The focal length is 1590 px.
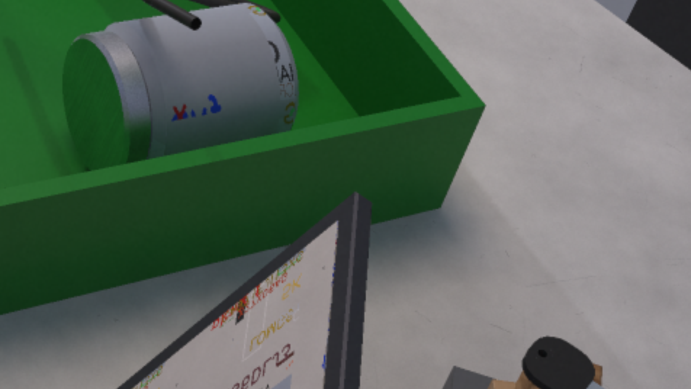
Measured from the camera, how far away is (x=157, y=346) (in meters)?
0.74

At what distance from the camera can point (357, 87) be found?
88.6cm

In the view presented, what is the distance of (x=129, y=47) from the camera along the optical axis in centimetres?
76.2

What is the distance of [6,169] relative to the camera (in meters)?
0.79

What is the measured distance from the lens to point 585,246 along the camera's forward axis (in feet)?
2.85

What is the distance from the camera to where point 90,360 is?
2.361ft

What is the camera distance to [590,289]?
0.84m
